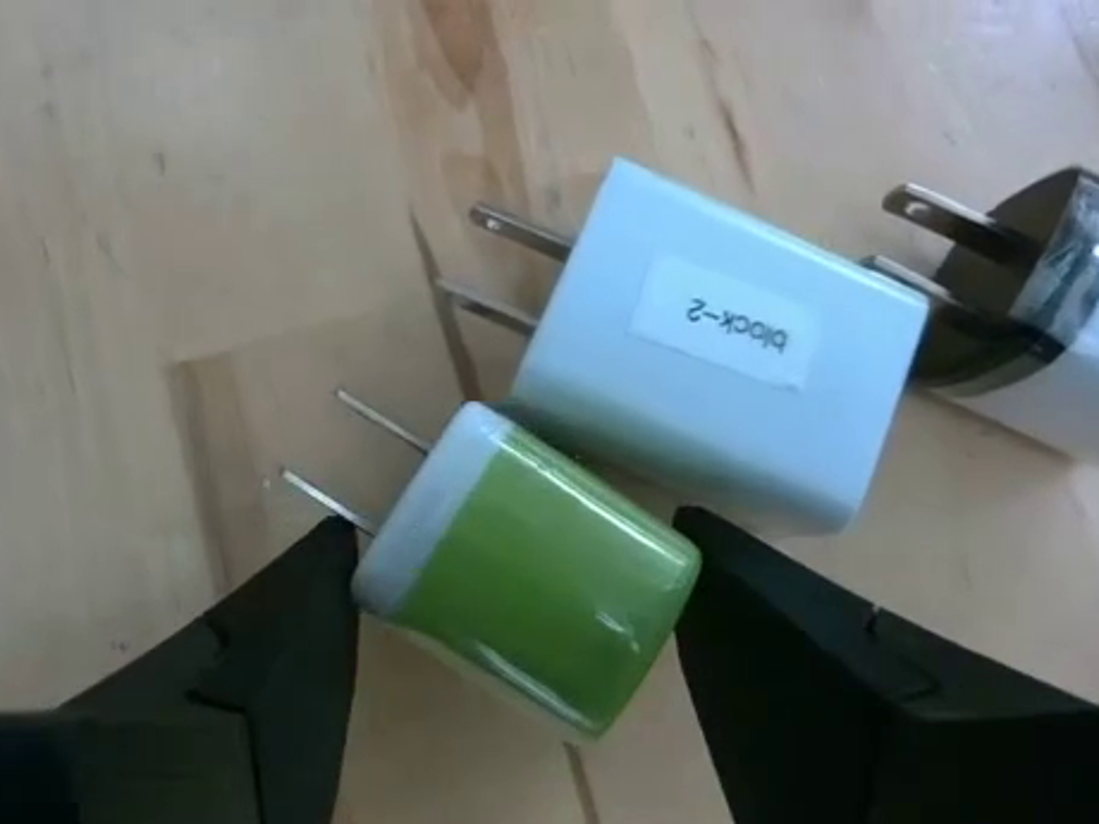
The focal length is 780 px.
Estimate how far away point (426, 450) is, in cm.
11.9
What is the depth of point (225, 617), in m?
0.07
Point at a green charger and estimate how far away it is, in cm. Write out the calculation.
Pixel: (522, 564)
Edge pixels: (425, 639), (543, 442)
Span in pixels = sqrt((543 - 425)^2 + (639 - 442)^2) = 230 px
Real span: about 2.6 cm
Depth = focal length * real span / span in pixels = 780 * 2.6 / 230 = 8.8 cm
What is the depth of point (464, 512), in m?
0.09
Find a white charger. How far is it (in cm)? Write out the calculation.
Pixel: (713, 369)
Edge pixels: (620, 464), (733, 208)
Span in pixels = sqrt((733 - 620)^2 + (464 - 208)^2) = 280 px
Real span: about 3.7 cm
Depth = focal length * real span / span in pixels = 780 * 3.7 / 280 = 10.3 cm
